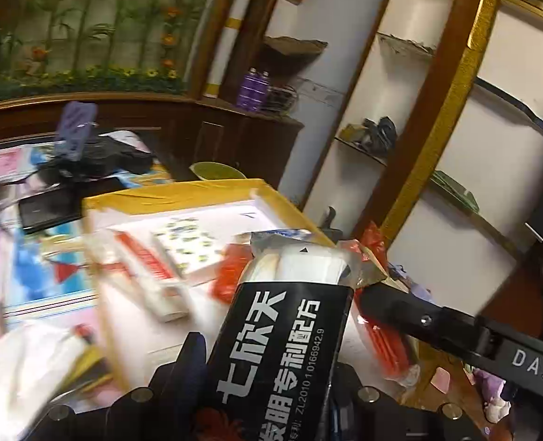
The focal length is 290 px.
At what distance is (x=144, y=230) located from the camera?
1.002 feet

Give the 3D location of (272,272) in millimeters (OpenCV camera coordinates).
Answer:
(1, 22, 120)

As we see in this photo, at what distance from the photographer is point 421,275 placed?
1128 millimetres

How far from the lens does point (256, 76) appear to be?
4.349ft

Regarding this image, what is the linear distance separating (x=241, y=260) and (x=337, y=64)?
4.972 feet

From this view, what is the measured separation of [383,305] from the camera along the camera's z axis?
12.8 cm

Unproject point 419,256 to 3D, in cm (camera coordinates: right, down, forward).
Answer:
(64.3, 13.7, 112.7)

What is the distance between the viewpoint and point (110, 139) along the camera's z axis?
44.9 centimetres

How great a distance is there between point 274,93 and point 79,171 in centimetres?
130.3

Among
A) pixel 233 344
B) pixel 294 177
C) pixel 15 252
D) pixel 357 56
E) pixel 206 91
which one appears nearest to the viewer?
pixel 233 344

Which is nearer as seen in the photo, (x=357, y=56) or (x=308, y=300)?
(x=308, y=300)

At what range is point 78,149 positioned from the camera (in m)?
0.31

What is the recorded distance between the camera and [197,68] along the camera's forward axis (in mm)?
1247

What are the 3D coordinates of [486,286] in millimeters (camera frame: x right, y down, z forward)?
(884, 226, 914)

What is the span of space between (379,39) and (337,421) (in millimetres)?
1310

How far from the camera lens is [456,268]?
1009 millimetres

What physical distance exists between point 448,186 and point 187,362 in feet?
3.89

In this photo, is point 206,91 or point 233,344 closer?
point 233,344

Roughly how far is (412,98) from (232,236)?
1.16 m

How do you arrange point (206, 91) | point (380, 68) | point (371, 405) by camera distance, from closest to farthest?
1. point (371, 405)
2. point (380, 68)
3. point (206, 91)

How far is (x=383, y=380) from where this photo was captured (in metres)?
0.12

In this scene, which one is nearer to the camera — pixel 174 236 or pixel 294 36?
pixel 174 236

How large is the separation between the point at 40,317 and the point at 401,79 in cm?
142.6
